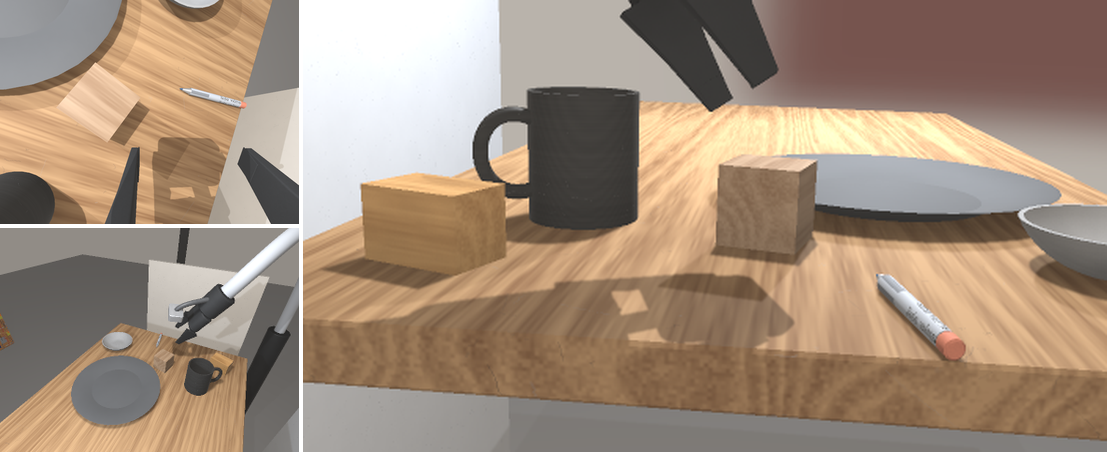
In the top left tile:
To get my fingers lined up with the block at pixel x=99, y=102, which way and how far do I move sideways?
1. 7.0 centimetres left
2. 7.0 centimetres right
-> 1.
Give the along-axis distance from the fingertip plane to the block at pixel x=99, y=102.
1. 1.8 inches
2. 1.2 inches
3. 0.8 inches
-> 1.
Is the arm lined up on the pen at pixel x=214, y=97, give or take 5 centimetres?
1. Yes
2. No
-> 2.
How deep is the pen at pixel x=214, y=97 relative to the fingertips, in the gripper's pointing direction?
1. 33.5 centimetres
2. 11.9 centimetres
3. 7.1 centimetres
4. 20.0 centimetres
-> 2.
